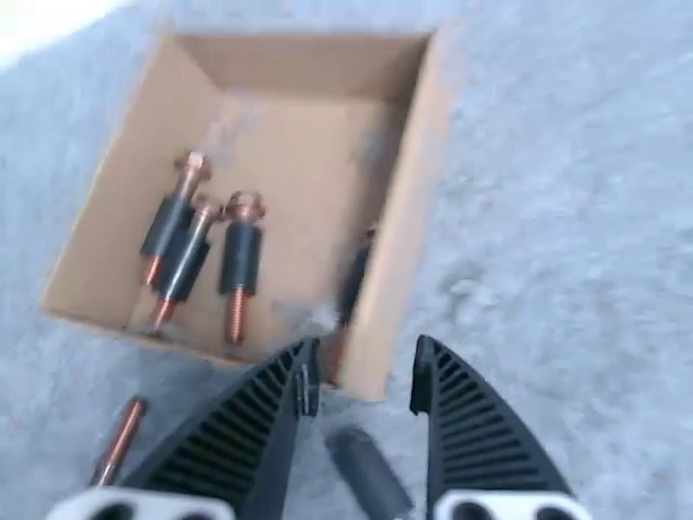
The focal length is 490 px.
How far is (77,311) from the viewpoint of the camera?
0.231 m

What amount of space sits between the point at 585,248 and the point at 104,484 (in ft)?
0.808

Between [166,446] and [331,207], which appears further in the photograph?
[331,207]

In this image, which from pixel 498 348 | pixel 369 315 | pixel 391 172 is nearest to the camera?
pixel 369 315

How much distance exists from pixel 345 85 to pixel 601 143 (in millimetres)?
131

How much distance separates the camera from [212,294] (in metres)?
0.257

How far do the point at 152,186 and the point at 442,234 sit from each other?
155 mm

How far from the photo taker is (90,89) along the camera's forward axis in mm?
353

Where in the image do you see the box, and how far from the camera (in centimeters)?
(406, 228), 20.1 centimeters

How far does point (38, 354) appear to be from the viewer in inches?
11.04

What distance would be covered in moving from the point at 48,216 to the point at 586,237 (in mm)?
321

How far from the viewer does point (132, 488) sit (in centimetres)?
7.5

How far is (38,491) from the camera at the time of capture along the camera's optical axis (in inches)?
9.75

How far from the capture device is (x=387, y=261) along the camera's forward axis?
18.3 cm

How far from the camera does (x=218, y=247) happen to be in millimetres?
266

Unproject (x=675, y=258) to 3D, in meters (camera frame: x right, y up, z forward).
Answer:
(0.129, 0.001, 0.200)

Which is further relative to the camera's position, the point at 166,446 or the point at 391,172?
the point at 391,172

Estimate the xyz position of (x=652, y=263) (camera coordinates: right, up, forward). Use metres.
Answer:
(0.120, -0.001, 0.202)
